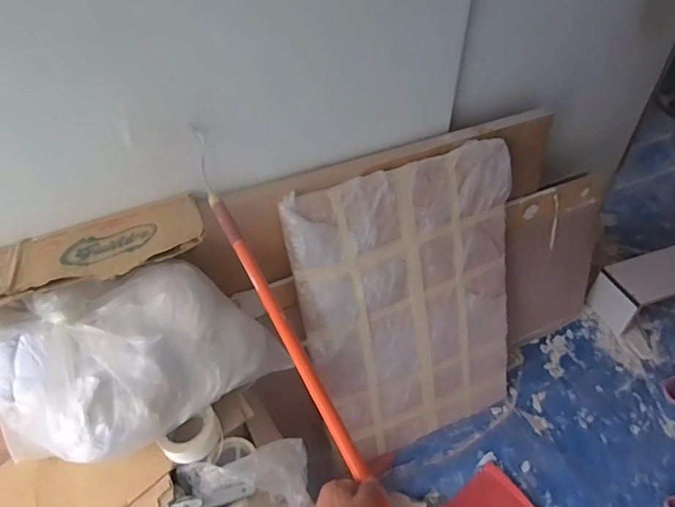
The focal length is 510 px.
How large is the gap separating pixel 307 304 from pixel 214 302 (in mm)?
288

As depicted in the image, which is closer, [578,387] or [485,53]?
[485,53]

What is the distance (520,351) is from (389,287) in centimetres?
74.4

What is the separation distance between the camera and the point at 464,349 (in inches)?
59.68

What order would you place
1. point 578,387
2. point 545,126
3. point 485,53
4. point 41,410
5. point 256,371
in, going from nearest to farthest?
point 41,410
point 256,371
point 545,126
point 485,53
point 578,387

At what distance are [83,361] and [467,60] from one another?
1318 millimetres

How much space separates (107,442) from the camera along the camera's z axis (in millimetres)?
823

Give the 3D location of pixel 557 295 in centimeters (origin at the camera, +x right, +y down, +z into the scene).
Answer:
(74.1, 14.2, 172.8)

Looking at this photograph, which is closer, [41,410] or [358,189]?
[41,410]

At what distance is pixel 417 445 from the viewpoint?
156.9 cm

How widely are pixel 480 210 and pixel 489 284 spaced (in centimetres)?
23.1

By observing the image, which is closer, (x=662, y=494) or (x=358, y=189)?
(x=358, y=189)

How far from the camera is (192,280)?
989 millimetres

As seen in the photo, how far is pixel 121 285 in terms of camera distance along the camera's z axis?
3.082ft

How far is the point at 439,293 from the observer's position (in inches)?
54.64

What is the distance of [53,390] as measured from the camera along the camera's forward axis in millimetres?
832

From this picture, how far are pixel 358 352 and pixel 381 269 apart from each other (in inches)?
9.45

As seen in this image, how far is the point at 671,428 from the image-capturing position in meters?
1.606

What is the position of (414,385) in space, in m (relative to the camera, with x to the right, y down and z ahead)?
(0.225, 0.383, 1.497)

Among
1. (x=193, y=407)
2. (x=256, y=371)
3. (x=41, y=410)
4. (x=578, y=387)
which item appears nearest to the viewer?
(x=41, y=410)

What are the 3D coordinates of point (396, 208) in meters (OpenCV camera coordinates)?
(0.141, -0.108, 1.226)

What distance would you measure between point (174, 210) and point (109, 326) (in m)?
0.250

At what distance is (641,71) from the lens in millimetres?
1621
